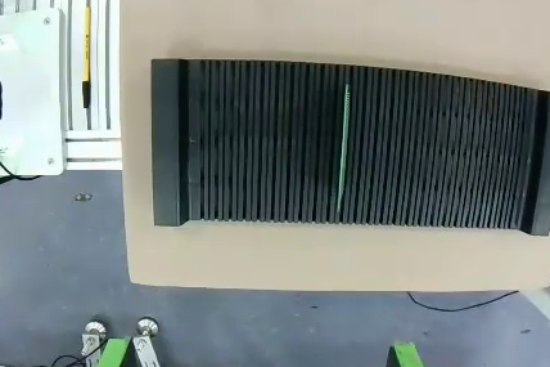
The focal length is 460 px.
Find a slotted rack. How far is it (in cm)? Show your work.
Position in the image: (229, 148)
Edge pixels: (356, 224), (360, 66)
Size in the image = sqrt((360 - 356)^2 + (224 - 66)^2) = 158 px
Actual size: about 17.9 cm
Depth = focal length * actual size / size in the image = 460 * 17.9 / 158 = 52.1 cm
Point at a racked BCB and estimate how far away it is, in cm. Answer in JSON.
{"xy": [343, 153], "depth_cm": 49.7}
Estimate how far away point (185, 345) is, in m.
1.635
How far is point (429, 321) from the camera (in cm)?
162.0
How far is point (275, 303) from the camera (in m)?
1.581
